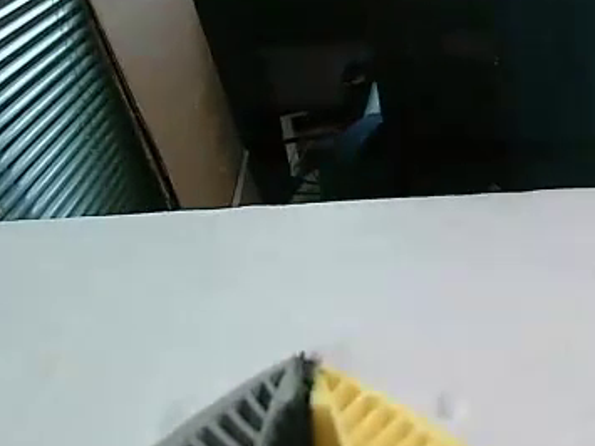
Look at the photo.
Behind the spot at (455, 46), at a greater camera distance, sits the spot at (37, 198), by 32.0 cm.
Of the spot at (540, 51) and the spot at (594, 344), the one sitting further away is the spot at (540, 51).
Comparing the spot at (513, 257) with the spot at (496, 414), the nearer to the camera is the spot at (496, 414).
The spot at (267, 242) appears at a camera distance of 52.3 cm.
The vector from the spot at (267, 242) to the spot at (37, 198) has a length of 46.9 cm.
